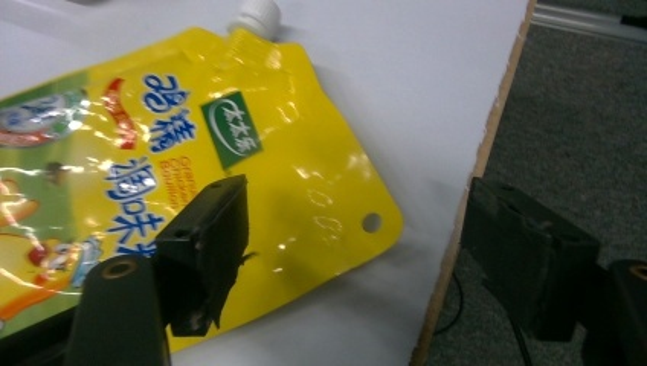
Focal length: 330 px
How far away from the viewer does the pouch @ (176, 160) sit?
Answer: ~137 mm
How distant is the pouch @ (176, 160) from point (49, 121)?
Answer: ~59 mm
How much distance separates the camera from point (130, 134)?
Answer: ~142 mm
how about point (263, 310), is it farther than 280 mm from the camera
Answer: no
